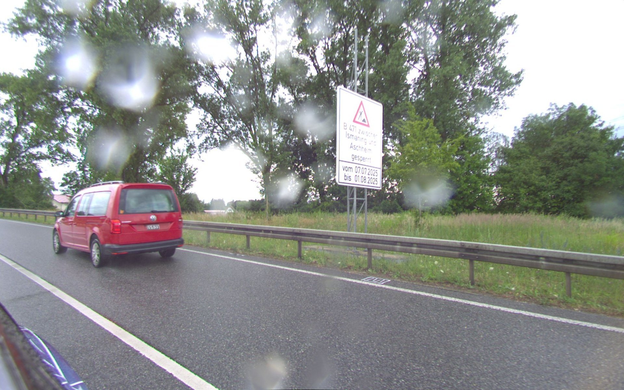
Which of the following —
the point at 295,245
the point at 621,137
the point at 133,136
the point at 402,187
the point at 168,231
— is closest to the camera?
the point at 168,231

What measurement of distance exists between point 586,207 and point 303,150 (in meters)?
28.6

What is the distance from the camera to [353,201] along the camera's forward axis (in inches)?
1363

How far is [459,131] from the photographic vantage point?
29047 mm

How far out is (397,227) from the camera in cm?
1501

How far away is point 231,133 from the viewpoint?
4191 centimetres

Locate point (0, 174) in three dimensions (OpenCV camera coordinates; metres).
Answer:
(-49.85, -3.02, 52.63)

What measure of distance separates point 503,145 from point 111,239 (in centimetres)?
3897

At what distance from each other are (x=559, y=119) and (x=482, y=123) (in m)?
8.06

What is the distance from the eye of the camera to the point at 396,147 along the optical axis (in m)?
14.7

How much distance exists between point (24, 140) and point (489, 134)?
66.3 m

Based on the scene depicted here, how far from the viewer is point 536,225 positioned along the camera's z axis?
11.5 metres

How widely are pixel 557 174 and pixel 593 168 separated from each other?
2863 mm

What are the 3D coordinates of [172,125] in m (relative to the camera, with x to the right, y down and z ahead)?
(-20.08, -9.92, 48.19)

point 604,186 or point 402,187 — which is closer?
point 402,187

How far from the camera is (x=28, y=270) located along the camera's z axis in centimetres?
692

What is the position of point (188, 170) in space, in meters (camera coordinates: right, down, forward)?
(-9.91, -1.88, 27.15)

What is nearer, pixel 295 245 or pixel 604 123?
pixel 295 245

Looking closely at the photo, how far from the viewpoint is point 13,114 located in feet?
174

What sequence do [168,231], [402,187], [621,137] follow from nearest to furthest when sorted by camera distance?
[168,231] < [402,187] < [621,137]

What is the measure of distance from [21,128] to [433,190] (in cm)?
6446

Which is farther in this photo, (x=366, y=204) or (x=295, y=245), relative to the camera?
(x=366, y=204)

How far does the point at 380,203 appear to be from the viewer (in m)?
34.4
